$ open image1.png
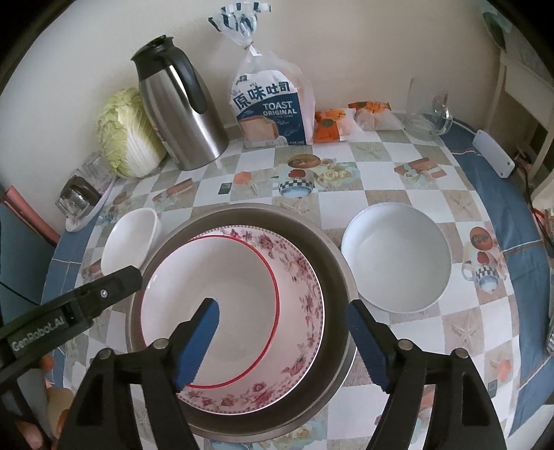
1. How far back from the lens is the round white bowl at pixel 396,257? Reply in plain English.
The estimated depth of the round white bowl at pixel 396,257 from the camera is 204 mm.
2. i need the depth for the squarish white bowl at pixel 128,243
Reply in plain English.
The squarish white bowl at pixel 128,243 is at a depth of 277 mm.
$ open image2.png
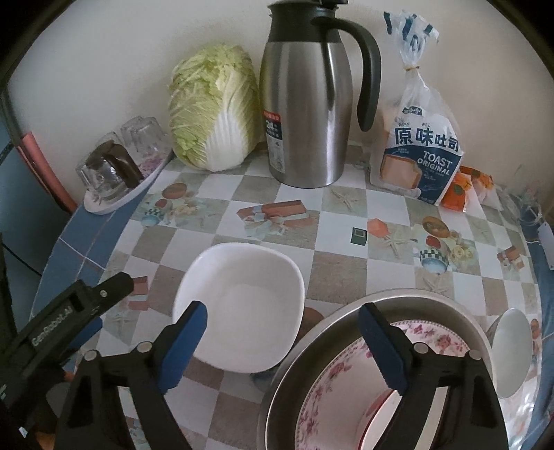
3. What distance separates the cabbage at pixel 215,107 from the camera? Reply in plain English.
The cabbage at pixel 215,107 appears at a camera distance of 224 mm.
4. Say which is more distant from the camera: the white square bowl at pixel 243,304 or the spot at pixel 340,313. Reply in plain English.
Of the white square bowl at pixel 243,304 and the spot at pixel 340,313, the more remote from the camera is the white square bowl at pixel 243,304.
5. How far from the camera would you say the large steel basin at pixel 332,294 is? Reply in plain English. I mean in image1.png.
Relative to the camera, the large steel basin at pixel 332,294 sits at a depth of 165 mm.
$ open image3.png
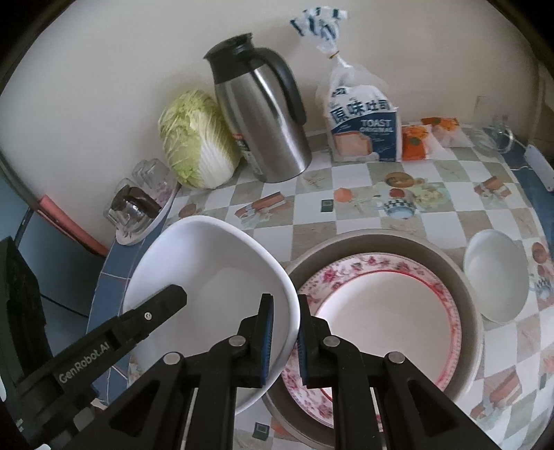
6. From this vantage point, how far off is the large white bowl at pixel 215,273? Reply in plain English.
The scene depth at the large white bowl at pixel 215,273 is 153 mm.
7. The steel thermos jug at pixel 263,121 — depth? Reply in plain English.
The estimated depth of the steel thermos jug at pixel 263,121 from the camera is 298 mm.
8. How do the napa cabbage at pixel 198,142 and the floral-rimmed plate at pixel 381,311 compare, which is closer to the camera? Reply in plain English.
Between the floral-rimmed plate at pixel 381,311 and the napa cabbage at pixel 198,142, the nearer to the camera turns out to be the floral-rimmed plate.
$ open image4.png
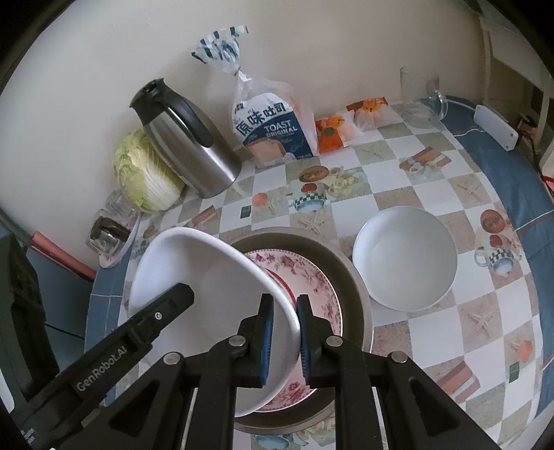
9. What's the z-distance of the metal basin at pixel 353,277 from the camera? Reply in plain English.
The metal basin at pixel 353,277 is at a depth of 190 mm.
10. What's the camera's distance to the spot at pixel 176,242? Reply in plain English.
The camera sees the spot at pixel 176,242 at a depth of 122 mm.
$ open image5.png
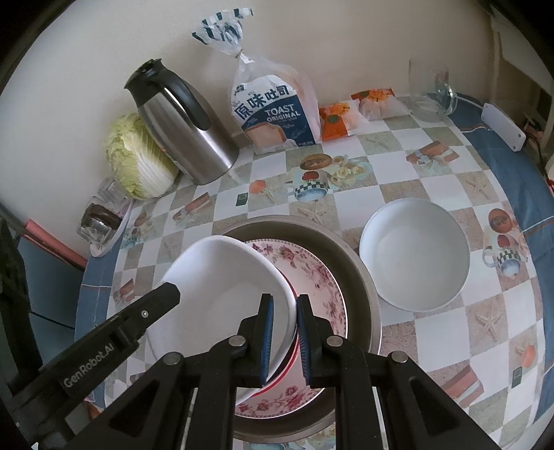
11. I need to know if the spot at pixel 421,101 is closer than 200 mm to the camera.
No
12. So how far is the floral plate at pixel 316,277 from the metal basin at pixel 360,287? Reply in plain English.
In the real scene, the floral plate at pixel 316,277 and the metal basin at pixel 360,287 are separated by 48 mm, point to point.
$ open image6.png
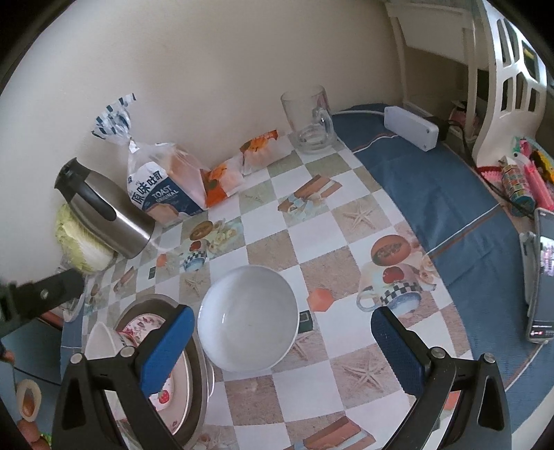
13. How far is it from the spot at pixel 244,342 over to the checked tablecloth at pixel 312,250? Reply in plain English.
A straight line from the spot at pixel 244,342 to the checked tablecloth at pixel 312,250 would be 142 mm long.
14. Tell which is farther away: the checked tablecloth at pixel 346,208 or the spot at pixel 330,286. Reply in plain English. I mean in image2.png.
Of the pair the checked tablecloth at pixel 346,208 and the spot at pixel 330,286, the one farther out is the checked tablecloth at pixel 346,208.
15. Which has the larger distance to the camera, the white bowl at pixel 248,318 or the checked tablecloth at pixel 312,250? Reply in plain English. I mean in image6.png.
Checking the white bowl at pixel 248,318 against the checked tablecloth at pixel 312,250, the farther from the camera turns out to be the checked tablecloth.
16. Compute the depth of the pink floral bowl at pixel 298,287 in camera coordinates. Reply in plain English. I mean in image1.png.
Seen from the camera, the pink floral bowl at pixel 298,287 lies at a depth of 191 mm.
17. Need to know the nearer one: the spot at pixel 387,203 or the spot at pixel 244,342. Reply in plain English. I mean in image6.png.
In the depth comparison of the spot at pixel 387,203 and the spot at pixel 244,342, the closer one is the spot at pixel 244,342.
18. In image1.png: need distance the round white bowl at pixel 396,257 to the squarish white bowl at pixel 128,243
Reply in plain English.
Measured point to point, the round white bowl at pixel 396,257 and the squarish white bowl at pixel 128,243 are 374 mm apart.
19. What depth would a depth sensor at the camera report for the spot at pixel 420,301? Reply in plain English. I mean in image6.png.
The spot at pixel 420,301 lies at roughly 191 mm from the camera.
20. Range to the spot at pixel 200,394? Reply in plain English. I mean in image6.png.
Relative to the camera, the spot at pixel 200,394 sits at a depth of 161 mm.
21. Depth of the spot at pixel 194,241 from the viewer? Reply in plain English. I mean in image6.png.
Along the camera's viewing axis, the spot at pixel 194,241 is 360 mm out.
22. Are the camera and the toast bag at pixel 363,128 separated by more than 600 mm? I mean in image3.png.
No
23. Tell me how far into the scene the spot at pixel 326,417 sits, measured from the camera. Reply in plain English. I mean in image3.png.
The camera sees the spot at pixel 326,417 at a depth of 141 mm.
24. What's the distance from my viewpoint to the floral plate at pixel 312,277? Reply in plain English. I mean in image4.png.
Along the camera's viewing axis, the floral plate at pixel 312,277 is 221 mm out.
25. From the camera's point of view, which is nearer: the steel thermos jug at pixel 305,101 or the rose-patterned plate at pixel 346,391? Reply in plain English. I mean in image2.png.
Weighing the steel thermos jug at pixel 305,101 against the rose-patterned plate at pixel 346,391 for camera distance, the nearer is the rose-patterned plate.
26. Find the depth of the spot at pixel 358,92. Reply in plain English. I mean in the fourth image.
Relative to the camera, the spot at pixel 358,92 sits at a depth of 371 mm.
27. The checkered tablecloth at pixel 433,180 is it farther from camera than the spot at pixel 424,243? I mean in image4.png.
Yes
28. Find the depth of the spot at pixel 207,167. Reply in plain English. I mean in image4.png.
The spot at pixel 207,167 sits 384 mm from the camera.
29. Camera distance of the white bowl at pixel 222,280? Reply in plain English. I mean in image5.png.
The camera is separated from the white bowl at pixel 222,280 by 161 mm.
